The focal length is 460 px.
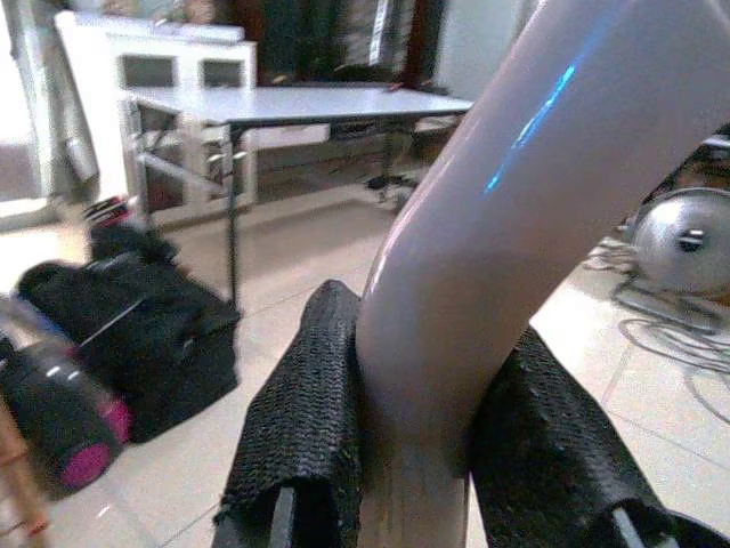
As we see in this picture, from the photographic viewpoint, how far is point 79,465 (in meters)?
0.940

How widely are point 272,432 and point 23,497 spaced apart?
1.026 m

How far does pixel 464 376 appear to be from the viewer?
6.4 centimetres

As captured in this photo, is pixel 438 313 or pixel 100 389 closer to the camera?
pixel 438 313

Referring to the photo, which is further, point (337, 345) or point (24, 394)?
point (24, 394)

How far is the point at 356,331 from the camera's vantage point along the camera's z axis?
71mm

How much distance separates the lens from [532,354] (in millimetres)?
68

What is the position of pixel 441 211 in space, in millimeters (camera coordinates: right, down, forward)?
(10, -8, 60)

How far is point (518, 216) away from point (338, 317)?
3.3 cm

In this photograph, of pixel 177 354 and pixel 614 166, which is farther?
pixel 177 354

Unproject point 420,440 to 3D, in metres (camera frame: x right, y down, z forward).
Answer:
(0.009, 0.025, 0.070)

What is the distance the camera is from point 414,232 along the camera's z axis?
0.062 meters

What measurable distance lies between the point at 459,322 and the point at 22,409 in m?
1.081

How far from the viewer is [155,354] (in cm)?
98.9

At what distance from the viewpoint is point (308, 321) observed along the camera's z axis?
0.075m

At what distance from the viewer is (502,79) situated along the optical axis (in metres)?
0.061

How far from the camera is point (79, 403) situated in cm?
91.8

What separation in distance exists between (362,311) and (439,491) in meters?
0.034

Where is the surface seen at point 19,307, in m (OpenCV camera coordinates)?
(-0.688, 0.071, 0.930)
